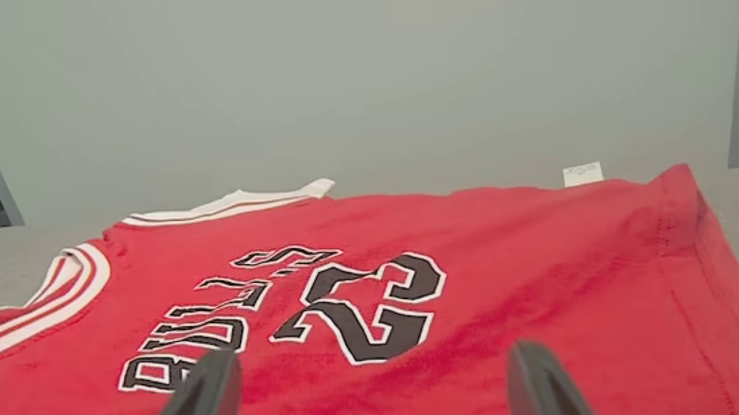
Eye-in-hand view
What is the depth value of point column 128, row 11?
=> ~0.828 m
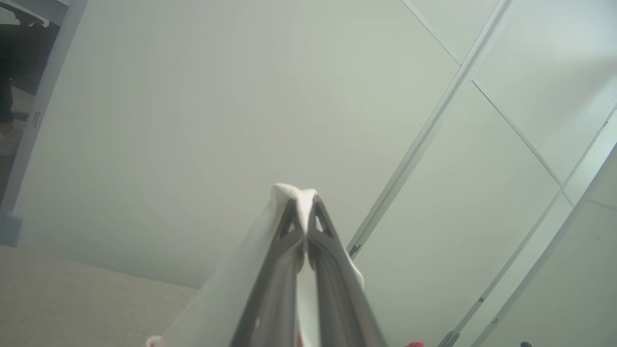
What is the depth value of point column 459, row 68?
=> ~0.781 m
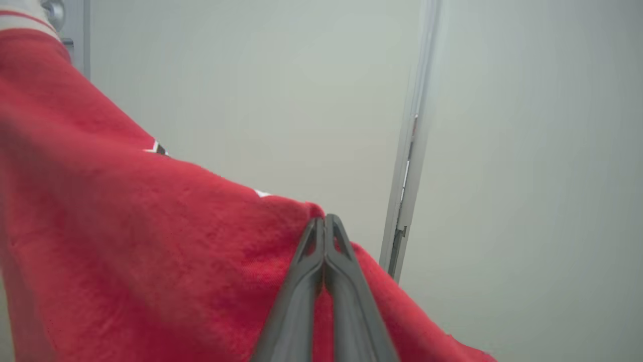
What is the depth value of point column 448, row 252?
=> ~0.697 m
